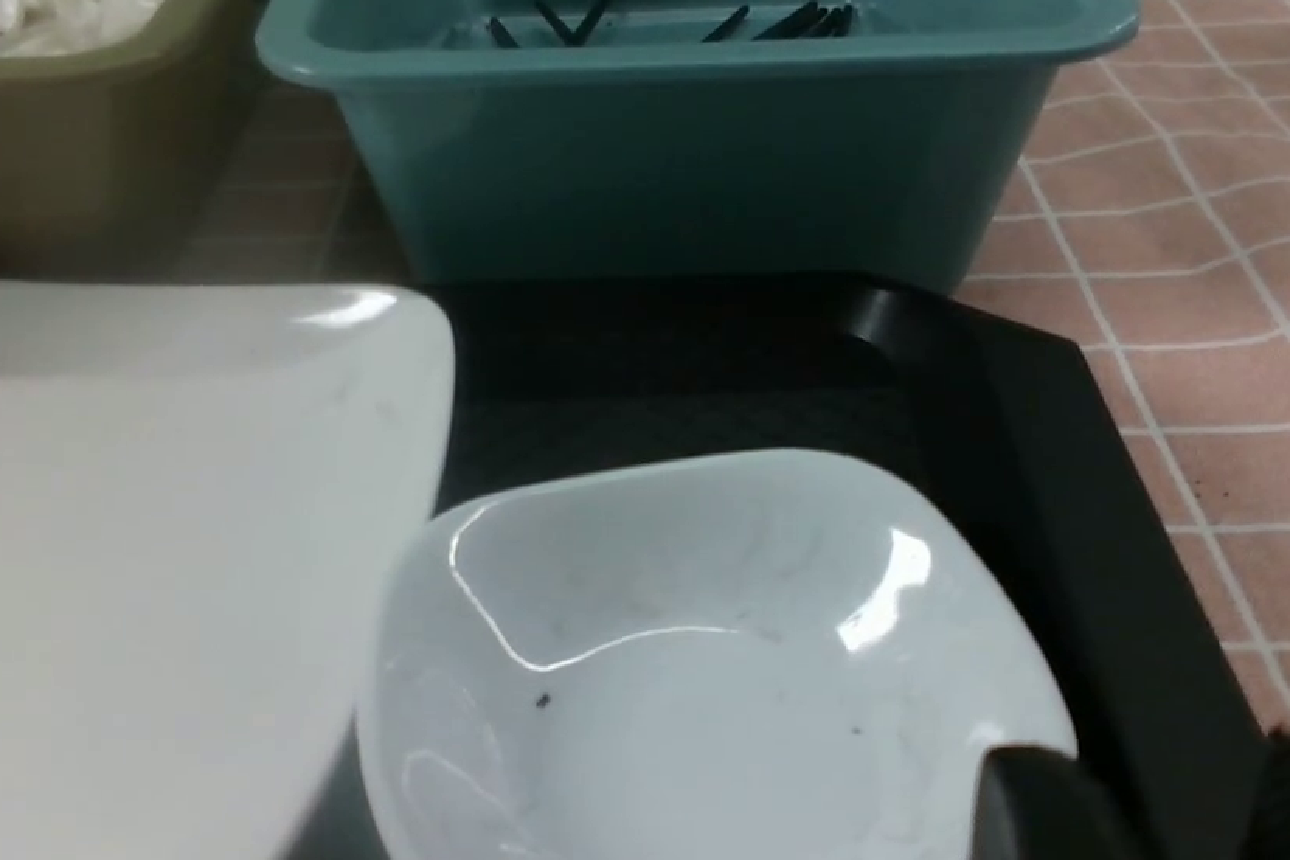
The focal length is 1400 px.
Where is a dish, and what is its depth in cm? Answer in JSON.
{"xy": [708, 676], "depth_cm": 31.1}
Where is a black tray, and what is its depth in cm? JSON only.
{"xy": [618, 373], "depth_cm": 40.5}
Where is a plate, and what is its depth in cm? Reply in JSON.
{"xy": [25, 505], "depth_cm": 36.4}
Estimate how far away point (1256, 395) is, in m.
0.38
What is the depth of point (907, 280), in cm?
42.6
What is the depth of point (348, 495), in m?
0.36
